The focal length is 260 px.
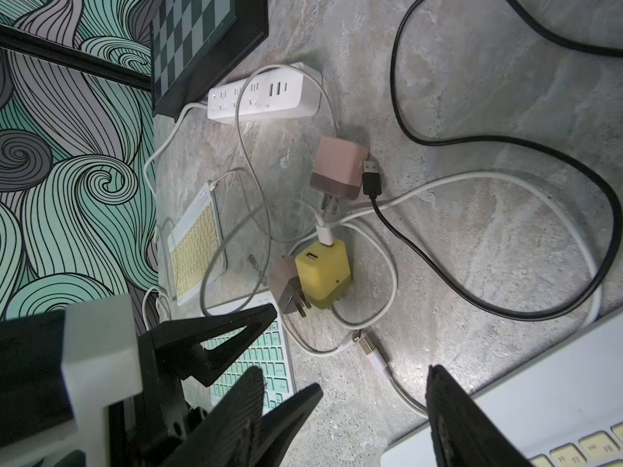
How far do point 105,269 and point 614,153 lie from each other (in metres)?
0.893

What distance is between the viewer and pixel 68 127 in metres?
0.669

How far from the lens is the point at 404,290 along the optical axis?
203 millimetres

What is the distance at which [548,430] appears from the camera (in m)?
0.135

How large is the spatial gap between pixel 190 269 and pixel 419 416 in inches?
18.44

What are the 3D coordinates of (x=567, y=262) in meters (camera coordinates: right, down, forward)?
(0.140, 0.015, 0.129)

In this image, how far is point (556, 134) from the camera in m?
0.131

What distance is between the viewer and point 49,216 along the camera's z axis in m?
0.648

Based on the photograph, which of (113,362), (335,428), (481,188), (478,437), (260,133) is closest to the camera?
(478,437)

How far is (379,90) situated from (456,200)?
4.29 inches

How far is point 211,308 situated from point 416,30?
46.0 cm

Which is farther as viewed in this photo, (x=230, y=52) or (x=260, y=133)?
(x=230, y=52)

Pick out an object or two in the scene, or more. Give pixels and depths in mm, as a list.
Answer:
- apparently plugged yellow keyboard [198,242]: 504 mm

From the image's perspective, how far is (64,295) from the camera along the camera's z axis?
0.663 metres

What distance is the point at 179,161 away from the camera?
0.581 metres

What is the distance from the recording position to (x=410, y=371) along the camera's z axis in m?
0.201

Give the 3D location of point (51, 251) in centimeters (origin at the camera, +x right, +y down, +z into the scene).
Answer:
(-57.0, 3.6, 65.0)

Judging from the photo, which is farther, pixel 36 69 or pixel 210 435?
pixel 36 69
